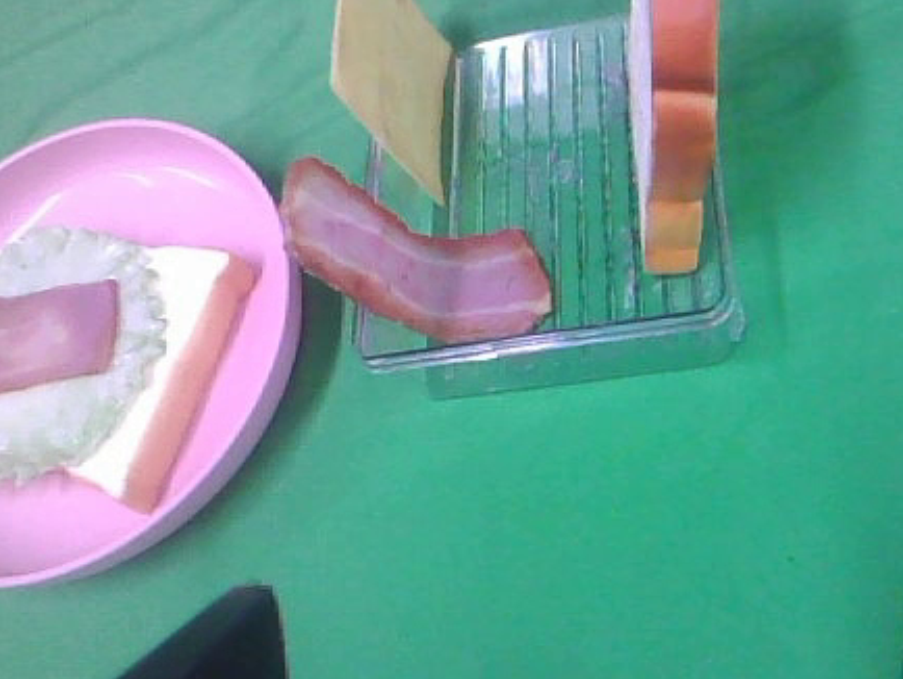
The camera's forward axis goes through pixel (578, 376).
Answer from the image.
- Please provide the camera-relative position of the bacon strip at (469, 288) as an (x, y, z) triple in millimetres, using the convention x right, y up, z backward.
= (-43, 34, -408)
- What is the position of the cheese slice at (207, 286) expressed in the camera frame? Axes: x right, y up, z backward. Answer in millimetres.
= (-150, 36, -421)
